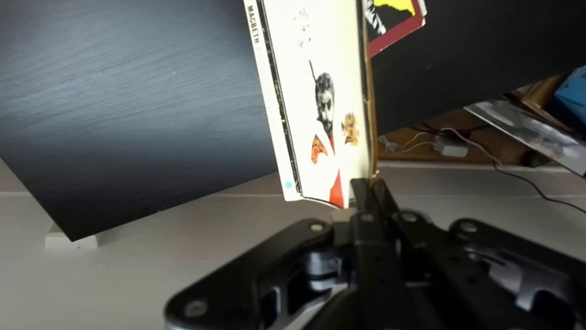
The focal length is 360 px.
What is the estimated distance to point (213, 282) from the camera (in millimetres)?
94

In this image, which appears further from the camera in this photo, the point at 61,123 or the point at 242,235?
the point at 242,235

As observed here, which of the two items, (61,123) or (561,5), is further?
(561,5)

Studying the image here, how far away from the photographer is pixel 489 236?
0.371 ft

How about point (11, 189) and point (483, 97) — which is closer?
point (483, 97)

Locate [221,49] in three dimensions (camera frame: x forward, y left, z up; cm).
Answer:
(41.0, 8.1, 13.2)

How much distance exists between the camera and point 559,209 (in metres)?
0.96

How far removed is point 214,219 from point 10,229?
35.8cm

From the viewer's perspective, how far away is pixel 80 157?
0.44m

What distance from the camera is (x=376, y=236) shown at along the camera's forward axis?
0.12m

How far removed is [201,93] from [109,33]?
11.0cm

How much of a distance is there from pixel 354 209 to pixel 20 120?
42.4cm

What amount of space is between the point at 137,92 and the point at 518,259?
1.352ft

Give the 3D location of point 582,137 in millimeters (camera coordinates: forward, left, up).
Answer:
(836, -685, 65)

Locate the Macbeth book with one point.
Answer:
(302,101)

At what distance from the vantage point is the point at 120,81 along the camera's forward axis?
406 millimetres

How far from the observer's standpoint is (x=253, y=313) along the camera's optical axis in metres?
0.09

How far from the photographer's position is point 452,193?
0.99 meters
